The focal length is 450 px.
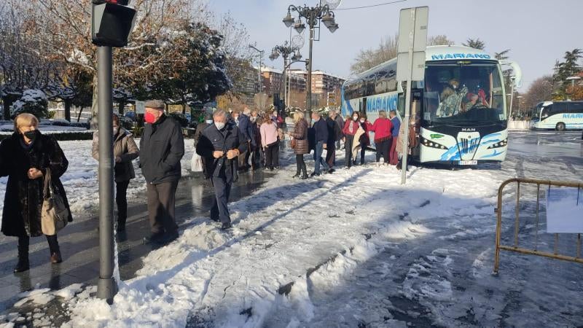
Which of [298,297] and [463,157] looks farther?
[463,157]

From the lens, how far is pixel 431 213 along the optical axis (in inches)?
328

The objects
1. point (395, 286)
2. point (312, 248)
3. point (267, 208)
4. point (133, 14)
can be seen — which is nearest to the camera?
point (133, 14)

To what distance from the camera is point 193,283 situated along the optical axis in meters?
4.49

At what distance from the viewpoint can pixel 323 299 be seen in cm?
439

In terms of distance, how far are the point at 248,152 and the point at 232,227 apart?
6.39 metres

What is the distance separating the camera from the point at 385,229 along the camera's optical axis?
6957mm

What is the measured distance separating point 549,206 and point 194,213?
17.6 ft

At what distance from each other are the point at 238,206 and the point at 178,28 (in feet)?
48.2

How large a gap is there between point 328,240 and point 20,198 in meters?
3.75

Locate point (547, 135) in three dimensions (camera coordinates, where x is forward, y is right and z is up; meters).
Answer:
(37.53, 21.60, 2.43)

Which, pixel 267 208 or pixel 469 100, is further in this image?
pixel 469 100

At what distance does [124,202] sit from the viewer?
6648mm

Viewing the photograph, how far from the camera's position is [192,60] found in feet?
89.2

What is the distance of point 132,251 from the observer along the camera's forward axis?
5609 millimetres

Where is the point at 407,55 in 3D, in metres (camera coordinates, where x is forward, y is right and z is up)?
(10.37, 2.71, 2.54)

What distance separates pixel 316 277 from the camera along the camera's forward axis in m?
4.91

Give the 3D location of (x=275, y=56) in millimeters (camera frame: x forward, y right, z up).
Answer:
(30984, -1142, 7484)

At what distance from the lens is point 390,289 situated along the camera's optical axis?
470cm

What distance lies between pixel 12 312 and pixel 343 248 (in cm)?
368

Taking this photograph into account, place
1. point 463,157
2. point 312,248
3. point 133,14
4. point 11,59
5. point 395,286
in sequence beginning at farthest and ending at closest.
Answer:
1. point 11,59
2. point 463,157
3. point 312,248
4. point 395,286
5. point 133,14

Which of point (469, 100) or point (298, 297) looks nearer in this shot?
point (298, 297)

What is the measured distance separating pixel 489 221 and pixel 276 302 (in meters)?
5.00
